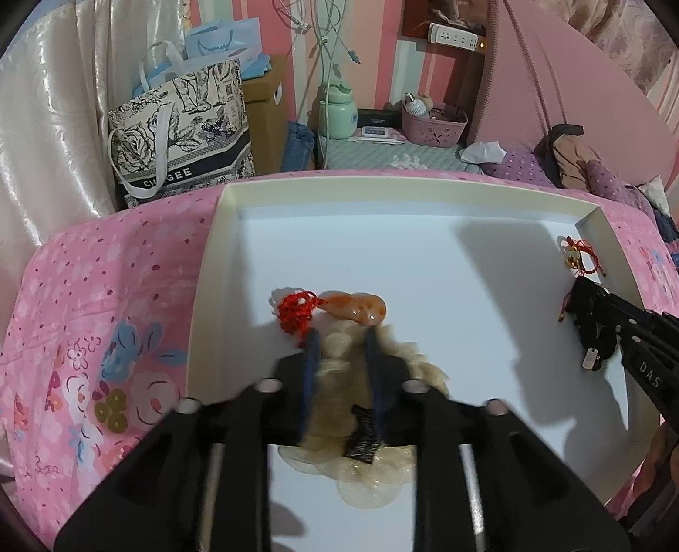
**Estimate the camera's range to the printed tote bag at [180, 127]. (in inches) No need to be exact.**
12

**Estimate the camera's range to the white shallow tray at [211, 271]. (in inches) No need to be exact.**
5

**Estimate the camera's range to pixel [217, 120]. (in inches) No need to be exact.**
13

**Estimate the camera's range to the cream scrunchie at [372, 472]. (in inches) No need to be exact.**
4

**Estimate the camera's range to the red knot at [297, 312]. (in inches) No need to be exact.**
5

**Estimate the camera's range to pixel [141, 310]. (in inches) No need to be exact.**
5

